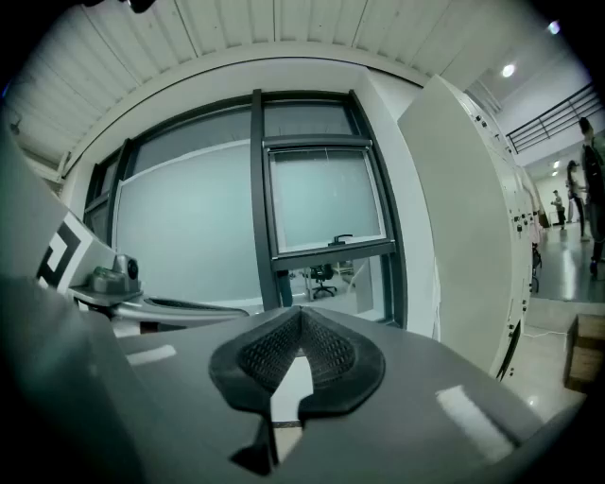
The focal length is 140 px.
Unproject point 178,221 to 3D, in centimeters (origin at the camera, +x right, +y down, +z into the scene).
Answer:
(-123.1, -15.0, 116.4)

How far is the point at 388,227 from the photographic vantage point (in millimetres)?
1183

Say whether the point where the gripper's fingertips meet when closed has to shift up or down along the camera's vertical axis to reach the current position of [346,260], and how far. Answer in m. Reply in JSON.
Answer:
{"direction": "down", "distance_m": 0.143}

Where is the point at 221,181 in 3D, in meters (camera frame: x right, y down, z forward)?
(-0.766, -0.528, 1.223)

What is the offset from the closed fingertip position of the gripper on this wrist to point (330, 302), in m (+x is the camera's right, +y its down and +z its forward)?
(0.295, 0.601, 1.207)

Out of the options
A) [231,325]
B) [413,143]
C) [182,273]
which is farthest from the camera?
[182,273]

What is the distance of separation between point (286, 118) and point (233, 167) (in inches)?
33.57

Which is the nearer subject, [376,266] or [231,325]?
[231,325]

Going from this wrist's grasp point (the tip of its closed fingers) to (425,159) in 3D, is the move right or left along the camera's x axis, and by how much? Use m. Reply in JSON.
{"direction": "right", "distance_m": 0.921}

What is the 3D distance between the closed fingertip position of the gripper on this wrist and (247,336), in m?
0.050

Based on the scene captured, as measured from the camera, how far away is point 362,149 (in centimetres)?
129.8

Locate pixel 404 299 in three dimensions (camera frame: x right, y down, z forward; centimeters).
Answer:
(95.7, 58.2, 109.4)

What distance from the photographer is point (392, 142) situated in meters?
1.014

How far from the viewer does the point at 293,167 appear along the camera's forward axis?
49.22 inches

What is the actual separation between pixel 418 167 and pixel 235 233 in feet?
5.247

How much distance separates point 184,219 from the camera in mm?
1170

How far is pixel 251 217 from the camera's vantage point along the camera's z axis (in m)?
1.203

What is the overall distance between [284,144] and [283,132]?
0.296 meters

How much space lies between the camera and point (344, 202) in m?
1.245

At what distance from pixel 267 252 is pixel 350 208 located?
816 mm

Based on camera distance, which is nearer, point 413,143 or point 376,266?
point 413,143

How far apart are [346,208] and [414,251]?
2.313ft

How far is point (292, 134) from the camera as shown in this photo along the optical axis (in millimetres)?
1217

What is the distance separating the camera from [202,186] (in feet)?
3.971

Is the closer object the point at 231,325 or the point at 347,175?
the point at 231,325

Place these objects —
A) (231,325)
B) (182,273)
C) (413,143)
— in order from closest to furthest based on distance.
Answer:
(231,325)
(413,143)
(182,273)

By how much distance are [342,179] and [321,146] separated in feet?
1.283
